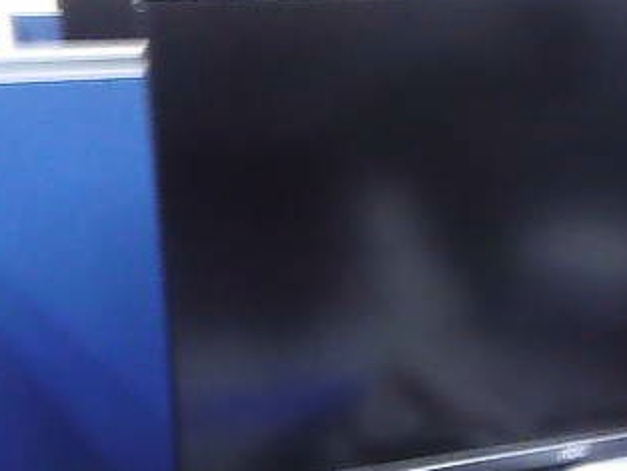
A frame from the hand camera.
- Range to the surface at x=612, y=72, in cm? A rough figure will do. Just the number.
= 63
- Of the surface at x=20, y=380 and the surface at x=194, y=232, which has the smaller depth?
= surface at x=194, y=232
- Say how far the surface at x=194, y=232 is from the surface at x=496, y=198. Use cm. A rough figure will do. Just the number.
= 21
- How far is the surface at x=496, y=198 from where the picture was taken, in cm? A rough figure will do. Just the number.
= 64
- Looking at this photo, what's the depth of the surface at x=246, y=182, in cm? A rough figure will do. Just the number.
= 59
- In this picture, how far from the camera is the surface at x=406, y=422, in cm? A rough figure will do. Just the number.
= 67
